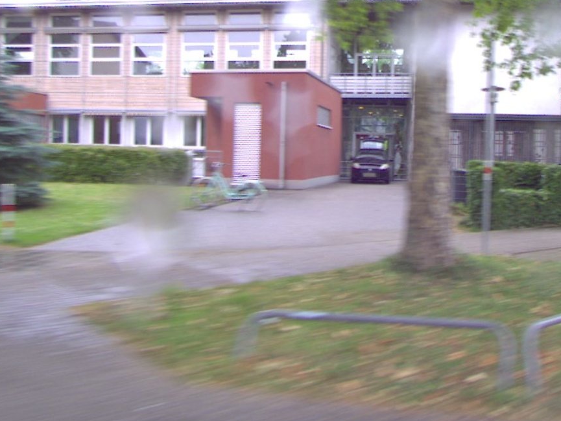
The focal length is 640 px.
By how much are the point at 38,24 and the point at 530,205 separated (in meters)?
27.6

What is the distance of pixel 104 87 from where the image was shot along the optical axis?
107 ft

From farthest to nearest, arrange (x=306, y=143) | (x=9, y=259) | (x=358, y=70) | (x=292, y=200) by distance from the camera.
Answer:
(x=358, y=70) → (x=306, y=143) → (x=292, y=200) → (x=9, y=259)

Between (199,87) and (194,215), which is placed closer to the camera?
(194,215)

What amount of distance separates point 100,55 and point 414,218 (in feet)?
112

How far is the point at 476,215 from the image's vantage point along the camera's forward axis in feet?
46.9

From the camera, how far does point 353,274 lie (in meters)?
7.98

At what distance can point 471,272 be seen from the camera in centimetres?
774

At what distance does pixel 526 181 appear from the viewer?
16780 mm

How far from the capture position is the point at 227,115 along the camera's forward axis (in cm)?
2272

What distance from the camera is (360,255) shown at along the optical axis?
991cm

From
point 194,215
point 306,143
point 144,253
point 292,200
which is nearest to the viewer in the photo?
point 144,253

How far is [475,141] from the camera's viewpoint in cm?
2050

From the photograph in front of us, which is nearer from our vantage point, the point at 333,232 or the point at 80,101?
the point at 333,232

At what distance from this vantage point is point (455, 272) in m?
7.78

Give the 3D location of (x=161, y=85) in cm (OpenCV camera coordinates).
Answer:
(-574, -588, 3194)

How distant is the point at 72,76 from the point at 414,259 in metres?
28.9

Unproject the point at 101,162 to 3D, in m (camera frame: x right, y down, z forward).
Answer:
(-5.84, -1.54, 21.90)

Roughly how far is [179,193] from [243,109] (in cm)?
505

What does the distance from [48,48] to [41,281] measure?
1124 inches

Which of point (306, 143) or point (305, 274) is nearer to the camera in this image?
point (305, 274)

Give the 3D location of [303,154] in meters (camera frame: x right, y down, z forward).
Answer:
(0.80, -1.87, 22.09)

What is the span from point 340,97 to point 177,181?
8.29 meters
